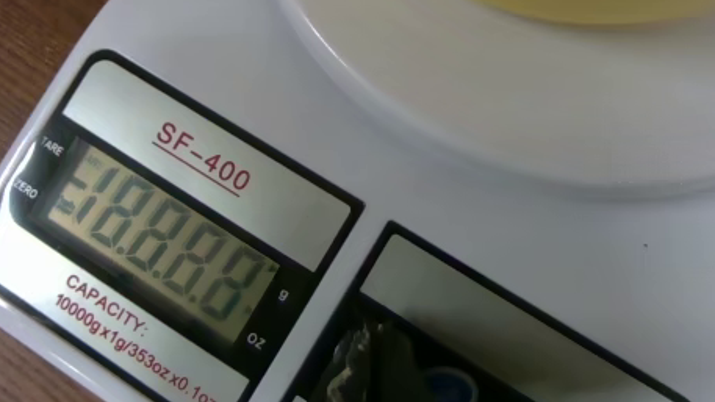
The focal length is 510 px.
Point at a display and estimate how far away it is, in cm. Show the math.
Location: (161, 243)
Edges: (63, 180), (256, 306)
Size in pixels = sqrt((256 - 63)**2 + (306 - 180)**2) = 230 px
Actual size ~ 5.0 cm
Distance = focal length * actual size / size in pixels = 510 * 5.0 / 230 = 11.1 cm
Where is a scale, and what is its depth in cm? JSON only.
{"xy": [224, 199], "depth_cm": 10.4}
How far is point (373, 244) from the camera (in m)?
0.100
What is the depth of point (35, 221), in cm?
10.7
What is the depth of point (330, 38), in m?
0.096
